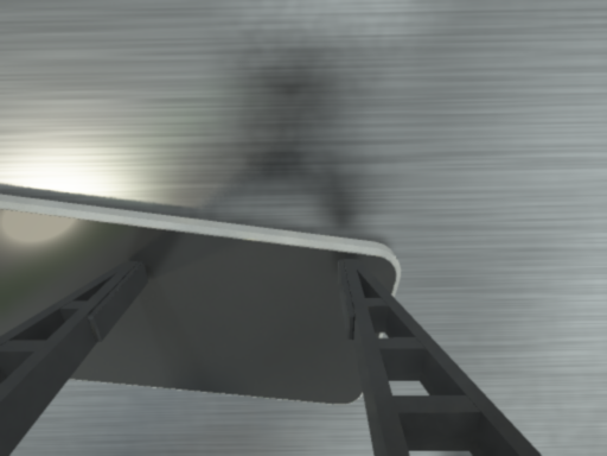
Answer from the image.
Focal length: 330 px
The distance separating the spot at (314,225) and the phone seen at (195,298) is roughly 5.0 cm.
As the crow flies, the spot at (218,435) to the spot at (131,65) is 15.9 cm.
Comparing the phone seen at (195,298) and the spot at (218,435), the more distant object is the spot at (218,435).
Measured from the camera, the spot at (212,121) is 10.1 cm away.
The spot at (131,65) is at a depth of 9.5 cm.
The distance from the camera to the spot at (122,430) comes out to 15.7 cm.
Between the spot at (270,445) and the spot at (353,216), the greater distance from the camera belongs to the spot at (270,445).
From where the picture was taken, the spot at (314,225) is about 11.5 cm away.
